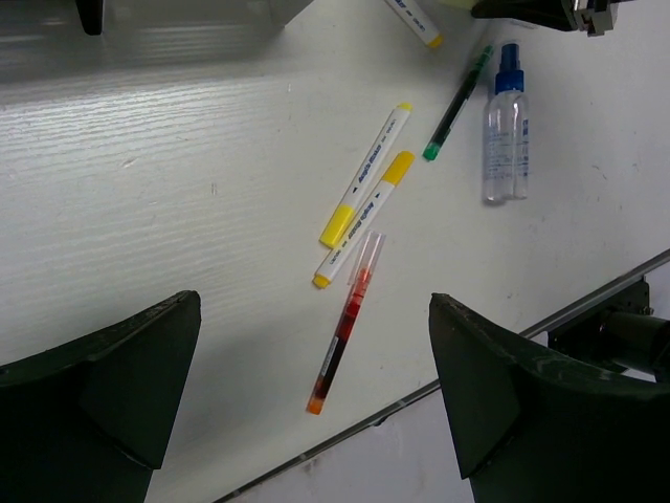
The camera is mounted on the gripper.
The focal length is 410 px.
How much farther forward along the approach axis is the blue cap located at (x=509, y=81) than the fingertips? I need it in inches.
9.6 in.

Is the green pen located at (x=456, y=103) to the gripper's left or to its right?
Right, that's it.

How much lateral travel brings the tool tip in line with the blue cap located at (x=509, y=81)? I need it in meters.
Maybe 0.155 m right.

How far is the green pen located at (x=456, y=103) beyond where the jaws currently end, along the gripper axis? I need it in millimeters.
Something like 225 mm.

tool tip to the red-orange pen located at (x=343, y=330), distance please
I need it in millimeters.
The fingertips are 160 mm from the red-orange pen located at (x=343, y=330).

